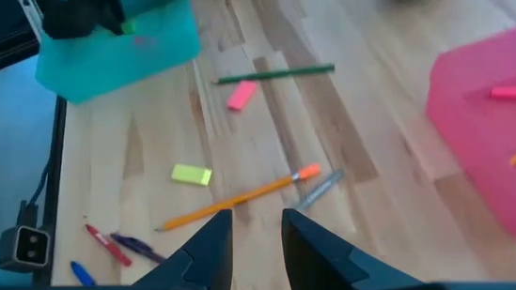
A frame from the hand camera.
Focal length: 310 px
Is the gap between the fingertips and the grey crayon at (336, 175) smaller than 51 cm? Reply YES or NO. YES
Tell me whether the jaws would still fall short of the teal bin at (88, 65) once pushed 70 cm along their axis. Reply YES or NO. NO
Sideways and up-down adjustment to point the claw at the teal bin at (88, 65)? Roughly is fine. left: 23 cm; up: 4 cm
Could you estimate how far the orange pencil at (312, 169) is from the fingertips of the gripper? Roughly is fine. 25 cm
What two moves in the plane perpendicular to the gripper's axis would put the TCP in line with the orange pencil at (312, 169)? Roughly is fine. right: 8 cm; down: 6 cm
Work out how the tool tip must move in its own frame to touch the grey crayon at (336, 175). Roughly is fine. right: 10 cm; down: 7 cm; forward: 21 cm
